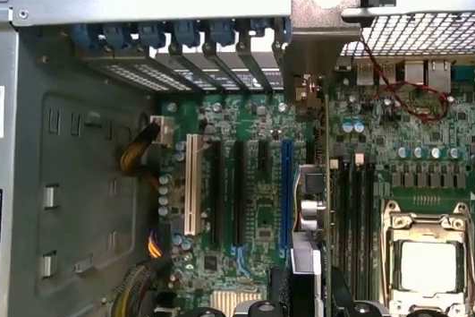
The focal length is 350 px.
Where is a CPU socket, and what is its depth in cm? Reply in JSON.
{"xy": [427, 249], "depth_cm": 28.3}
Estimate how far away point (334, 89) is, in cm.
30.5
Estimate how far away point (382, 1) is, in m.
0.154
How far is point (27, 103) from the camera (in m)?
0.180
